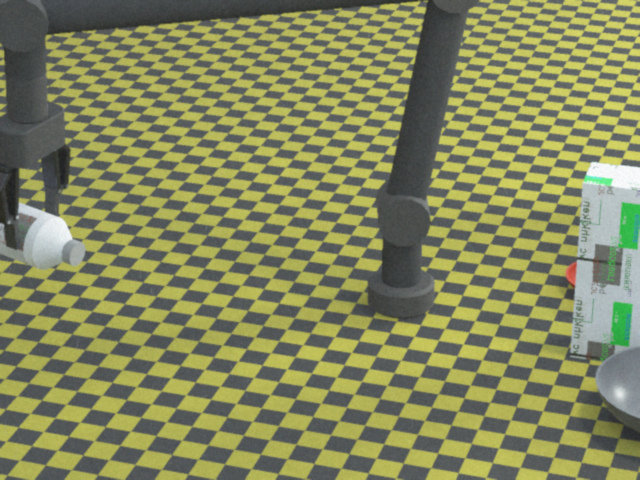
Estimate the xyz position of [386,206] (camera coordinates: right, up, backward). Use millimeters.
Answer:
(80, 40, -2299)

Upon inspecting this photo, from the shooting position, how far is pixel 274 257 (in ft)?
8.236

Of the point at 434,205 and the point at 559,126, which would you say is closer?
the point at 434,205

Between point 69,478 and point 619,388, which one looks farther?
point 619,388

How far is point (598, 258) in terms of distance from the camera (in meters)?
2.212

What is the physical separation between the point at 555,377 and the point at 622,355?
87mm

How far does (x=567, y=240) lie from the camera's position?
2.560 m

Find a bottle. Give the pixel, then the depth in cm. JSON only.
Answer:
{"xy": [43, 240], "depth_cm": 230.9}

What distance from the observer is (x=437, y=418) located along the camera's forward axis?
7.065 feet

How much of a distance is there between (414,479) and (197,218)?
2.272 ft

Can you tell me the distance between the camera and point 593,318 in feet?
7.374

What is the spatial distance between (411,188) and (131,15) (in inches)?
15.57

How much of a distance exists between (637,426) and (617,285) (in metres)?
0.205

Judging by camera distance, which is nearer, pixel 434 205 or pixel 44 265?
pixel 44 265

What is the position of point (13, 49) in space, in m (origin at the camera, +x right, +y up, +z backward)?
(-0.349, 0.217, -2.181)

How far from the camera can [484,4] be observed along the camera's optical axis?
3.406 metres

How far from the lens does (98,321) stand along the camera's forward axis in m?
2.352

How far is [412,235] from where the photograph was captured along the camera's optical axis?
91.18 inches
